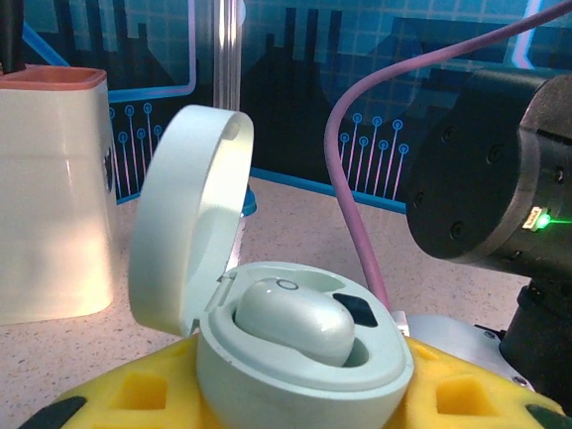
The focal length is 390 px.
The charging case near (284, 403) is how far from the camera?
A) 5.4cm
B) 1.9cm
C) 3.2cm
A) 5.4cm
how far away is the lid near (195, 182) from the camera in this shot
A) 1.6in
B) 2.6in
B) 2.6in
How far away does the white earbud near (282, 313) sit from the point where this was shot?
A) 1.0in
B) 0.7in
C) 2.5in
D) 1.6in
C) 2.5in
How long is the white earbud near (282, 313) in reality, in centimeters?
2.1cm
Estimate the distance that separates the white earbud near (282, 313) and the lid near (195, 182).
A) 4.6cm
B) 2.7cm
B) 2.7cm
